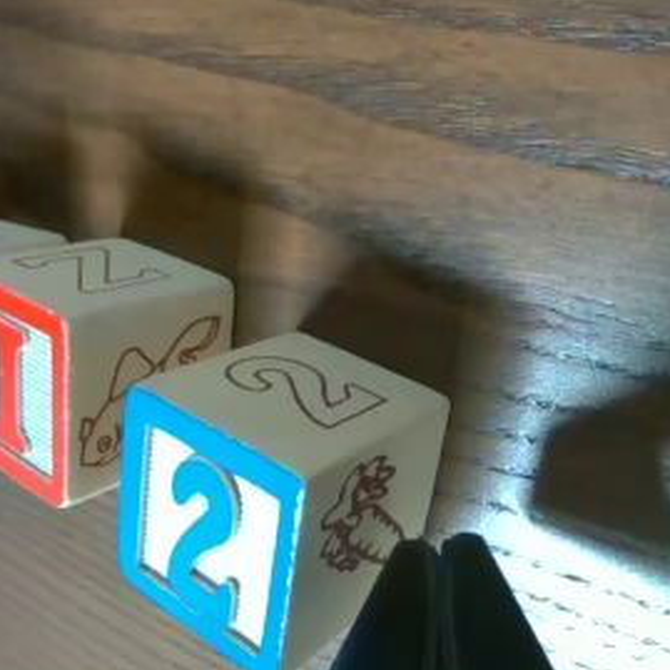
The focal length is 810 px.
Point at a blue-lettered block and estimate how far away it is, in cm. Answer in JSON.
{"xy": [282, 439], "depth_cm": 9.1}
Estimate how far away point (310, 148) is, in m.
0.12
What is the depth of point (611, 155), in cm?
9.1
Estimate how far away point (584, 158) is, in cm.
9.3
